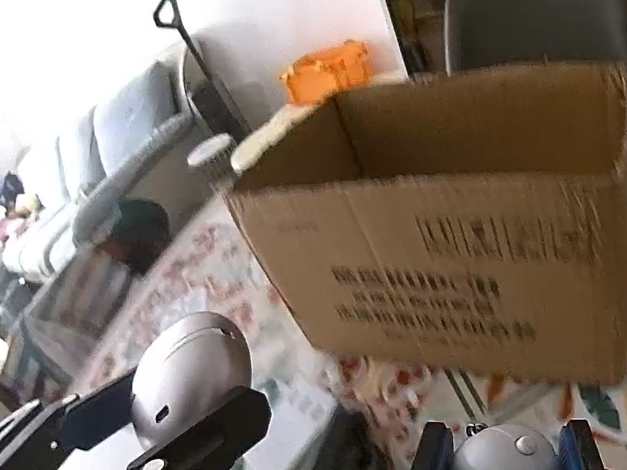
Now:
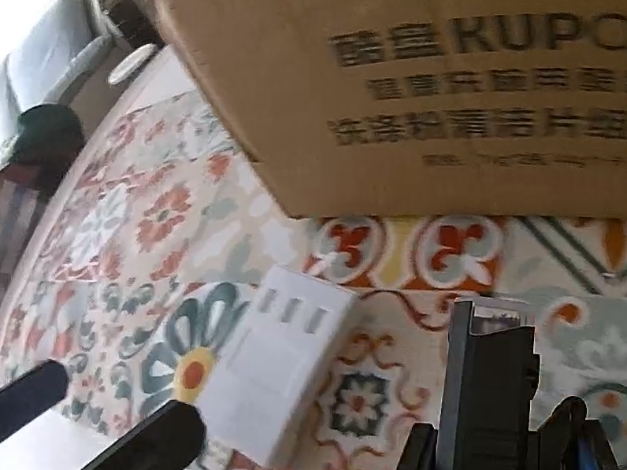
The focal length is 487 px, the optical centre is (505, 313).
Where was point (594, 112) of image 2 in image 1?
[464, 320]
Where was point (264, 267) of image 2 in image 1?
[293, 374]
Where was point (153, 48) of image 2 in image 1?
[228, 143]
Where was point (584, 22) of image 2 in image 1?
[446, 279]
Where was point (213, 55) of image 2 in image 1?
[271, 258]
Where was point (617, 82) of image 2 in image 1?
[471, 307]
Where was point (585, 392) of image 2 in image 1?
out of view
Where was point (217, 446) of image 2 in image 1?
out of view
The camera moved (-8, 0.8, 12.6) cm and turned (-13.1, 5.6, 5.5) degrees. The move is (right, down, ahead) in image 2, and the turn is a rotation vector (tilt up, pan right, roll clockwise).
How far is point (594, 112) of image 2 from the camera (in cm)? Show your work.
In image 1: (464, 320)
Lens distortion: too large to triangulate
Depth ≈ 14.0 cm
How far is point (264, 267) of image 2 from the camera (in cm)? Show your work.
In image 1: (293, 374)
Lens distortion: too large to triangulate
Depth ≈ 21.4 cm
